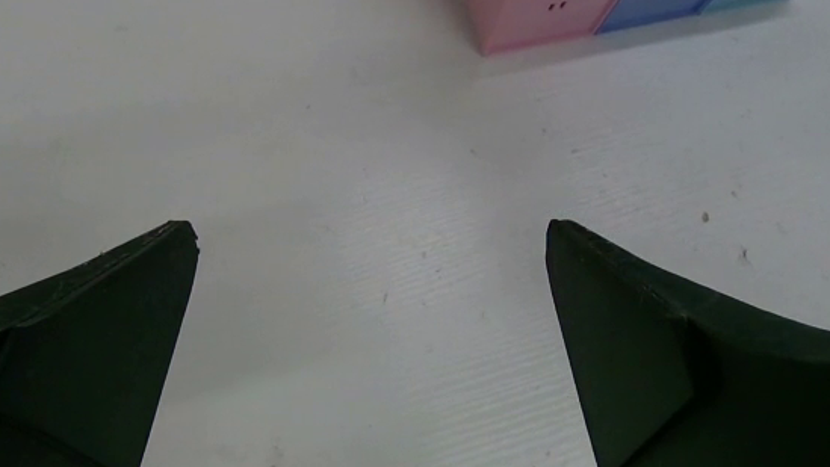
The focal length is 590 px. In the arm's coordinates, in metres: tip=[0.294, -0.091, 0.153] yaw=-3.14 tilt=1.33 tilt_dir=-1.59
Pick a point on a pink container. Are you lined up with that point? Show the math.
Pink container: pixel (525, 5)
Going straight down, the gripper lands at: (351, 331)
Error right in the image: about 0.085 m
Error up in the image: about 0.159 m
Image right, in the arm's axes = (cos(yaw), sin(yaw)) = (cos(-3.14), sin(-3.14)) = (-1.000, -0.002)
Image up, in the arm's axes = (-sin(yaw), cos(yaw)) = (0.002, -1.000)
Move = error right * image right + error up * image up = 0.085 * (-1.000, -0.002) + 0.159 * (0.002, -1.000) = (-0.085, -0.159) m
Goal = tip + move = (0.294, -0.091) + (-0.085, -0.159) = (0.209, -0.250) m
Distance to move = sqrt((-0.085)^2 + (-0.159)^2) = 0.180 m
Lined up (within 0.02 m)? 0.180 >= 0.02, so no
